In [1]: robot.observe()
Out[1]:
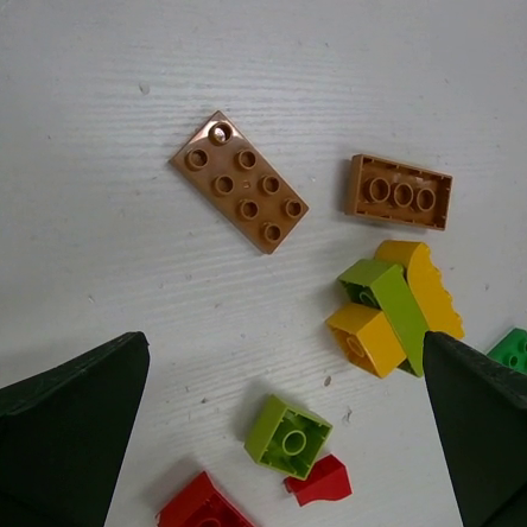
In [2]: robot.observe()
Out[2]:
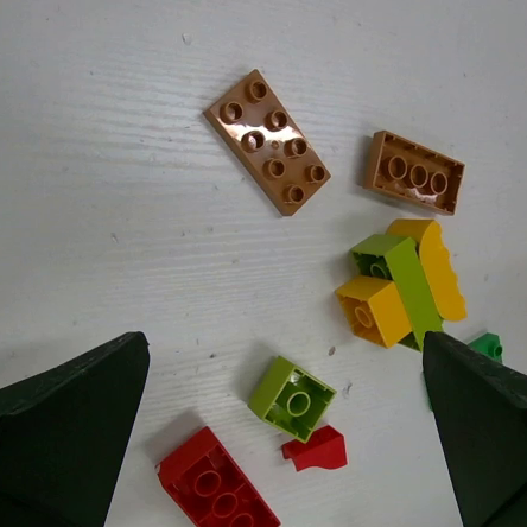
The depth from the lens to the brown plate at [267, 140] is 8.7 inches.
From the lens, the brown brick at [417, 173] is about 10.6 inches away.
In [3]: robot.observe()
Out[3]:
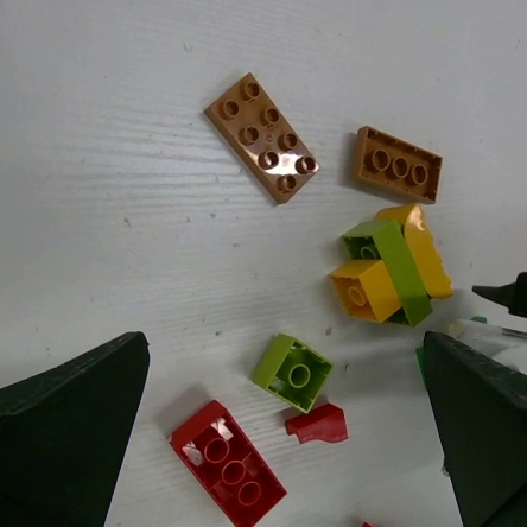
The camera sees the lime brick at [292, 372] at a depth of 10.3 inches.
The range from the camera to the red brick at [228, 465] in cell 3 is 9.5 inches.
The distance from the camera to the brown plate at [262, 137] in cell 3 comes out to 9.7 inches.
